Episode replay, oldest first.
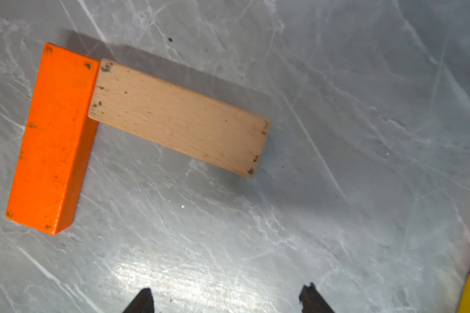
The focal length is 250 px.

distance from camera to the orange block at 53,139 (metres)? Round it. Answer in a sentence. I'd say 0.13 m.
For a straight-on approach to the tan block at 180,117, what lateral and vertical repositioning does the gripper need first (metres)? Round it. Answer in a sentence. Shift it 0.02 m left and 0.05 m up.
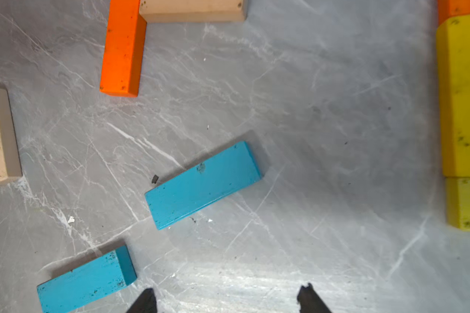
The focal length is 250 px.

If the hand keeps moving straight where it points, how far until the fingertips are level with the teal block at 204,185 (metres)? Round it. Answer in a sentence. The teal block at 204,185 is 0.10 m ahead.
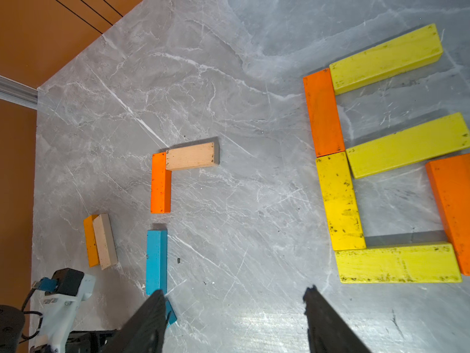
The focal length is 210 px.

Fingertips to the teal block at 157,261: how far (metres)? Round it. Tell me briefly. 0.25 m, roughly.
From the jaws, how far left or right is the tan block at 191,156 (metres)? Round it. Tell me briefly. Estimate: 0.07 m left.
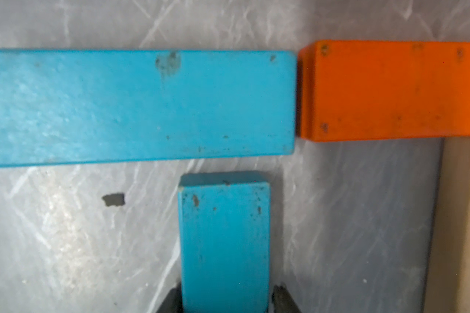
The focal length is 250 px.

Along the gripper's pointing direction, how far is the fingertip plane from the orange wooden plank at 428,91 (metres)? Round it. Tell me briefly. Roughly 0.02 m.
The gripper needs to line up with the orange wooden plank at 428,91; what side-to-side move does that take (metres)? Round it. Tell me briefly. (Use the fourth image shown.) Looks like 0.06 m right.
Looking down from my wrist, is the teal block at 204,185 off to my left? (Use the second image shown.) yep
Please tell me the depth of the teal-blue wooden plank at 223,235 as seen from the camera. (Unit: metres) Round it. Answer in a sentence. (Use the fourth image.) That's 0.08 m.
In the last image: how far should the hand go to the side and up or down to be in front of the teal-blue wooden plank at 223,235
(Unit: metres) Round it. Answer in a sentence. Move 0.00 m left and 0.03 m up to align with the teal-blue wooden plank at 223,235.
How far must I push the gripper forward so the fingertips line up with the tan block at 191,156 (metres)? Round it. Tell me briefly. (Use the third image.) 0.22 m in the pointing direction.
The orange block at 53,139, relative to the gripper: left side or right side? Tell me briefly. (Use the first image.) Left, that's it.
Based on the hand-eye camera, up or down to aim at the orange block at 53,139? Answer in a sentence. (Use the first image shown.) Shift up.
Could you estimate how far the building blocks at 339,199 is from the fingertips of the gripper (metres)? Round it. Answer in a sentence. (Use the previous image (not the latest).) I'd put it at 0.16 m.
